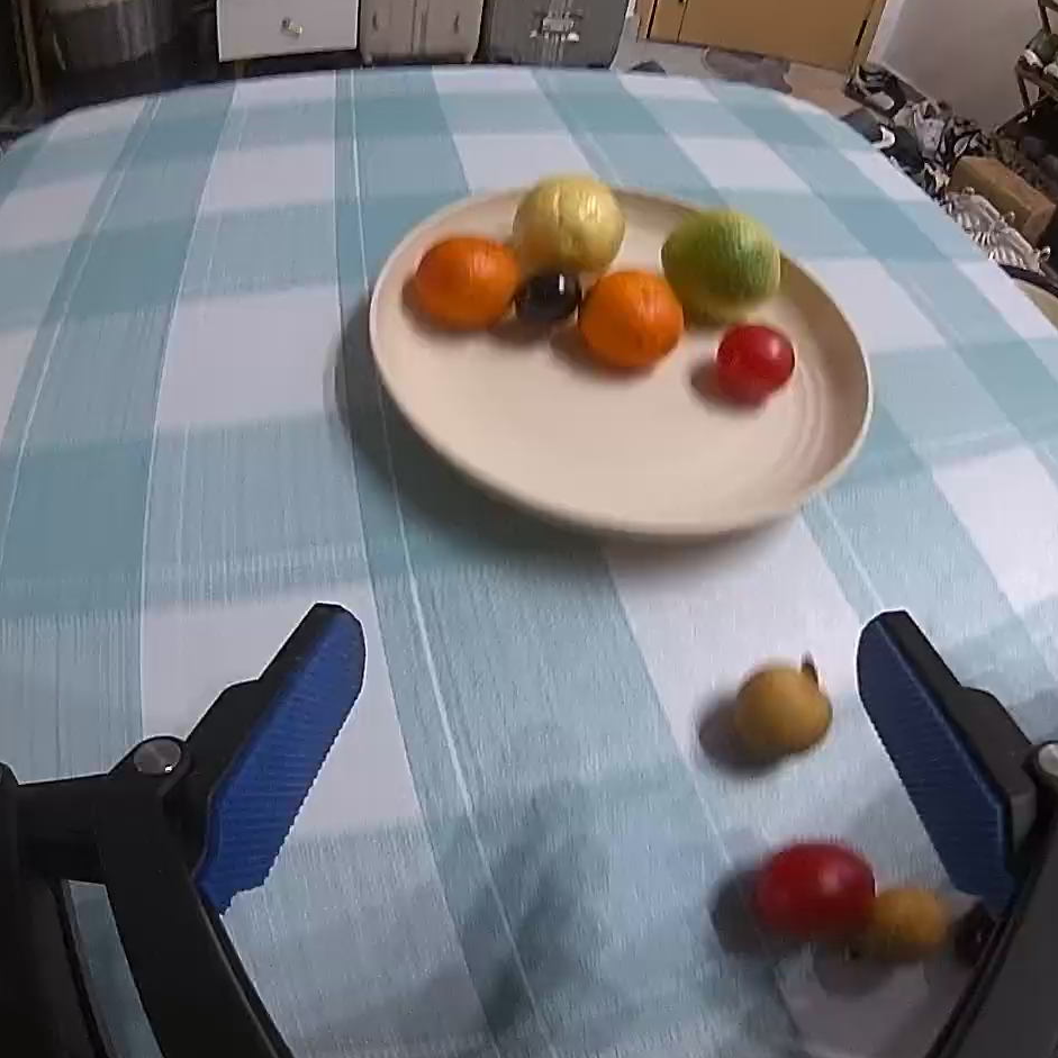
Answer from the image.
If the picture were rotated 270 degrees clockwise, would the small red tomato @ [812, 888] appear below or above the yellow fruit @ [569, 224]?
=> above
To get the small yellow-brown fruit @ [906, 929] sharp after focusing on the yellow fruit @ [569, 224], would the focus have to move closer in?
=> yes
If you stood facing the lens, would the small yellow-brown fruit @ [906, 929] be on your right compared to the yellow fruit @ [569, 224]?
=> no
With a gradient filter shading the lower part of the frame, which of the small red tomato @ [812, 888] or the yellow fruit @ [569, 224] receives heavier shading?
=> the small red tomato
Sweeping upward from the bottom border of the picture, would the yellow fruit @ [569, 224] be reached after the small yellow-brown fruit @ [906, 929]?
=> yes
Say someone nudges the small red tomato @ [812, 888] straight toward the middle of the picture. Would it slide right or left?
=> left
